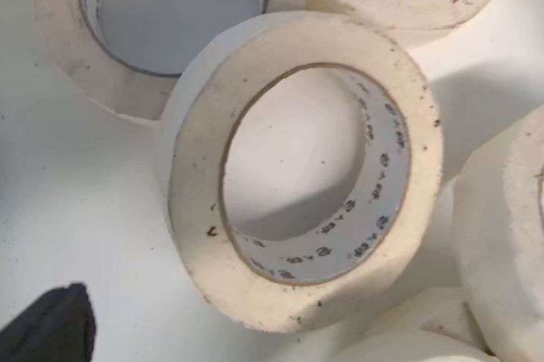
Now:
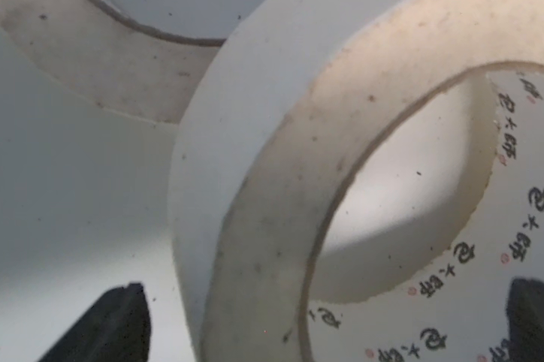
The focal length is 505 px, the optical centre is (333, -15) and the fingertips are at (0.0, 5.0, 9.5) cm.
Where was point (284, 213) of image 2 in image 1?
[205, 137]
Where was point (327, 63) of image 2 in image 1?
[219, 63]
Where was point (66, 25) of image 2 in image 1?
[100, 71]
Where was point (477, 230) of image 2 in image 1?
[358, 190]
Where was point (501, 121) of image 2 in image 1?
[364, 118]
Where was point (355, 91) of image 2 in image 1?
[236, 76]
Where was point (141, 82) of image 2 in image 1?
[140, 98]
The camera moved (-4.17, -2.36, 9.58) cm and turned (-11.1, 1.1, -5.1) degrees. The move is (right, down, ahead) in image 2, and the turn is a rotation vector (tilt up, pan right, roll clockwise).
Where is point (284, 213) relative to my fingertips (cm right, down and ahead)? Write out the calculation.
Match in image 1: (205, 137)
Lens distortion: small
Without the rotation = (205, 137) rotated by (11.1, -1.1, 5.1) degrees = (191, 24)
Disparity in y = 24 - 213 = -189 px
Pixels from centre = 24 - (-15) = 39 px
Depth = (focal length * move down - pixels from centre * move ahead) / disparity = (505 * (-2.36) - 39 * 9.58) / (-189) = (-1191.8 - 373.62) / (-189) = -1565.42 / (-189) = 8.3 cm
Right of the camera: about -0.8 cm
Down from the camera: about 3.5 cm
Offset = (right, down, depth) - fingertips = (-0.8, 3.5, 8.3) - (0.0, 5.0, 9.5) = (-0.8, -1.5, -1.2) cm
Would closing now pinch that exact spot? no
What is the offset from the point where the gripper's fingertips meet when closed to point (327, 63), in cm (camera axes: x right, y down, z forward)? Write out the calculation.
Match in image 1: (219, 63)
Lens distortion: small
Without the rotation = (219, 63) rotated by (11.1, -1.1, 5.1) degrees = (208, -46)
Disparity in x = 208 - 327 = -119 px
Pixels from centre = 208 - 333 = -125 px
Depth = (focal length * move right - pixels from centre * move ahead) / disparity = (505 * (-4.17) - (-125) * 9.58) / (-119) = (-2105.85 - (-1197.5)) / (-119) = -908.35 / (-119) = 7.6 cm
Right of the camera = (x - centre x) * depth / focal length = (327 - 333) * 7.6 / 505 = -0.1 cm
Down from the camera = (y - centre y) * depth / focal length = (63 - (-15)) * 7.6 / 505 = 1.2 cm
Offset = (right, down, depth) - fingertips = (-0.1, 1.2, 7.6) - (0.0, 5.0, 9.5) = (-0.1, -3.8, -1.9) cm
Would closing now pinch that exact spot? no
